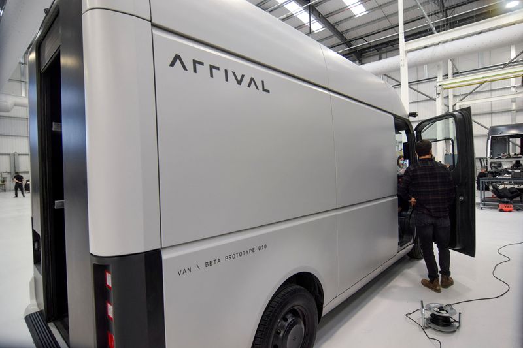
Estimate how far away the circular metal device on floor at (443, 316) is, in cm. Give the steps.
Edge pixels: (421, 316), (461, 316)
True size ≈ 34.1 cm
Apparent size = 461 - 421 = 40 px
Focal length ≈ 280 px
Distance = focal length · true size / apparent size = 280 · 34.1 / 40 = 238.7 cm
